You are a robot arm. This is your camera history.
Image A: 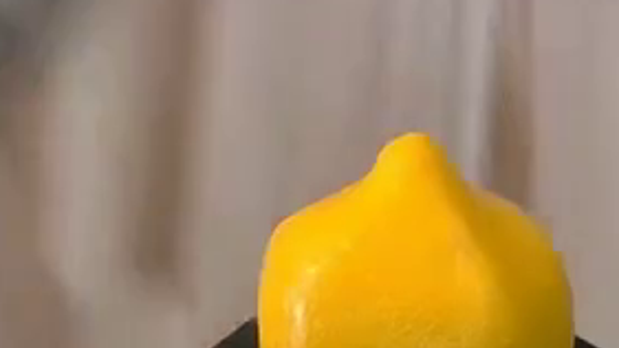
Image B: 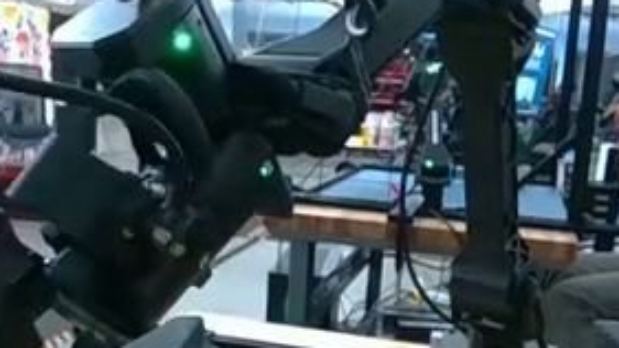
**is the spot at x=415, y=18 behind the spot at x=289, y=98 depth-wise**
Yes.

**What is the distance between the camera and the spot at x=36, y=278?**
13.1 in.

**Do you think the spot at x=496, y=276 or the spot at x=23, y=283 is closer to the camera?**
The spot at x=23, y=283.

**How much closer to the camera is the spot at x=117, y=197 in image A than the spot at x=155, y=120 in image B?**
3.4 in.

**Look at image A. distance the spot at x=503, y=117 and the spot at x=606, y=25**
1.8 in.

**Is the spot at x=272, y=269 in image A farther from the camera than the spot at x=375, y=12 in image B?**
No.

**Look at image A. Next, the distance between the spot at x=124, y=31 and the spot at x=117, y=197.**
2.2 in.

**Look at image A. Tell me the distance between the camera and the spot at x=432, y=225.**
3.3 in.

